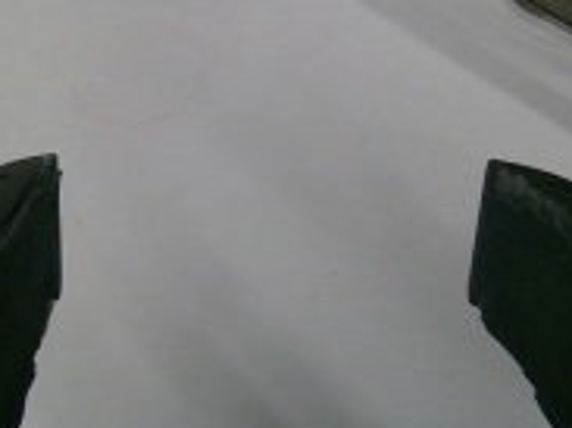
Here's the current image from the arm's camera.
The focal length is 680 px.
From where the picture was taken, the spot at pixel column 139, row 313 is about 15.6cm away.
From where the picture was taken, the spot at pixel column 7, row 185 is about 8.3cm away.
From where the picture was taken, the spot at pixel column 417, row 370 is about 15.0cm away.
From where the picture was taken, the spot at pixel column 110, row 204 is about 17.1cm away.
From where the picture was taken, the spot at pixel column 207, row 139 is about 18.1cm away.
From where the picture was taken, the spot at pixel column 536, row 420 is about 14.6cm away.
